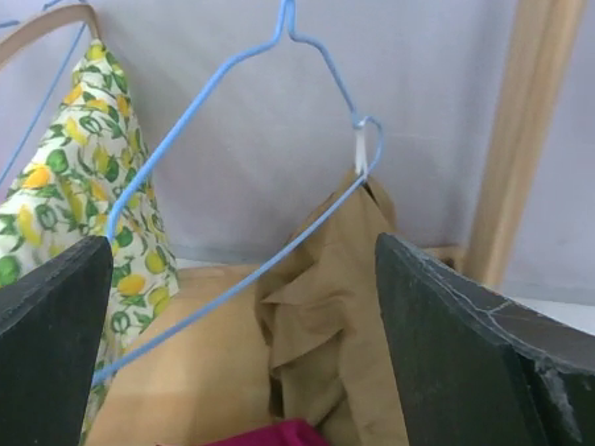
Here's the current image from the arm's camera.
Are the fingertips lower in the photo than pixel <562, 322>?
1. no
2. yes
1.
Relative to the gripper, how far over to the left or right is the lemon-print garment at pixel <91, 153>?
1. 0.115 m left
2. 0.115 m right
1.
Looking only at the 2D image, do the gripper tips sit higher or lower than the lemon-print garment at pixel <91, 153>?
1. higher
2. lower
2.
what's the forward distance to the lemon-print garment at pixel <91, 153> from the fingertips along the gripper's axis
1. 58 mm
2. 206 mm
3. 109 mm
2.
